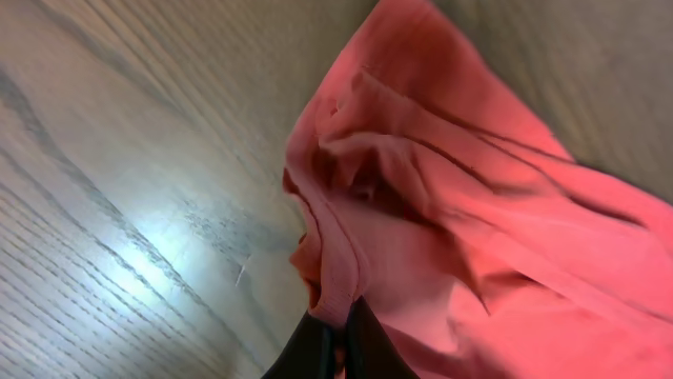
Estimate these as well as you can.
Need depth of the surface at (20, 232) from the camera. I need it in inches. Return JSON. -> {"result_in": 7.3}
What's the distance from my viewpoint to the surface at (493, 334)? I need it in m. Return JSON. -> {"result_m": 0.240}
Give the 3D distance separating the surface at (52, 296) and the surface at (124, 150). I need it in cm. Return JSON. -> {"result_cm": 9.3}
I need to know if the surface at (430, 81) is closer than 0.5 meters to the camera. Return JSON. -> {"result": true}
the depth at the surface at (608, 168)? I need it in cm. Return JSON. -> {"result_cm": 27.0}
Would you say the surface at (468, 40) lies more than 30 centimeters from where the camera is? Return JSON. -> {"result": false}
